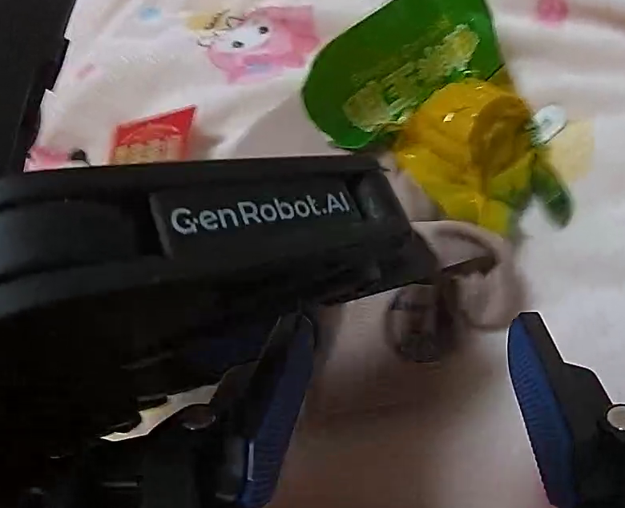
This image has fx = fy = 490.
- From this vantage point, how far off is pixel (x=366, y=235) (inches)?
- 3.3 inches.
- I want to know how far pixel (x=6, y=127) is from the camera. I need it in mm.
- 72 millimeters.
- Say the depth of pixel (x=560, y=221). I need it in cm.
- 18.5 centimeters.
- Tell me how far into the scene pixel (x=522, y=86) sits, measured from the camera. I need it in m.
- 0.213 meters.
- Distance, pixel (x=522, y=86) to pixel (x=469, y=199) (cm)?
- 7.8 centimeters.
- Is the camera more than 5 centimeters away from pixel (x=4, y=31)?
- Yes.
